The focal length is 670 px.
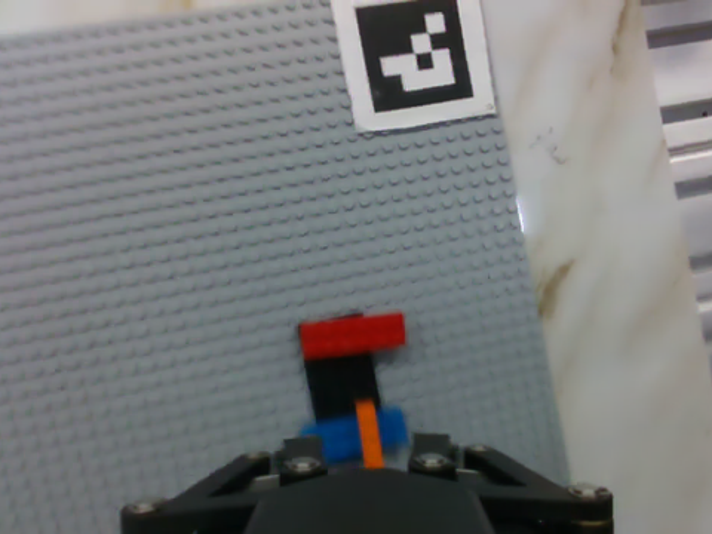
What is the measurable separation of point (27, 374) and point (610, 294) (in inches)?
11.07

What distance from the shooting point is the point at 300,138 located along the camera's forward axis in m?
0.317

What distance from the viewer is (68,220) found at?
306 millimetres

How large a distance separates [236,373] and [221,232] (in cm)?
6.6

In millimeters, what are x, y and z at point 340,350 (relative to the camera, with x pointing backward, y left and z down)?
(-308, 7, 38)

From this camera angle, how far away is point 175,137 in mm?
310

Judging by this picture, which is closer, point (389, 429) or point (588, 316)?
point (389, 429)

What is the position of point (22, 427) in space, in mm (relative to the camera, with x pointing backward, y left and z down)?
(-305, 148, 71)

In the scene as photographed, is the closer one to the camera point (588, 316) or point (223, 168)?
point (223, 168)

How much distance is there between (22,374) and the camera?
305 mm

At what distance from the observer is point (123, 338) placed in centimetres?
30.8

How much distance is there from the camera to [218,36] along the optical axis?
1.022 feet

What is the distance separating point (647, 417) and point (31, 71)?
0.340m

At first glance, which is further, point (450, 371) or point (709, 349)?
point (709, 349)

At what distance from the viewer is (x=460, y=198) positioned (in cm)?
32.7

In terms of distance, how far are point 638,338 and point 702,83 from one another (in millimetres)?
139

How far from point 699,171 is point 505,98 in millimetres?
113

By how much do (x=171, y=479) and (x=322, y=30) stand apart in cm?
22.1

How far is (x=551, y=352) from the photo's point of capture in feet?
1.107

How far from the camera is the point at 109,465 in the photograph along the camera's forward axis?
31.1cm

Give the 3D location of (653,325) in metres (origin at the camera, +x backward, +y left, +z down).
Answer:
(-0.344, -0.155, 0.030)
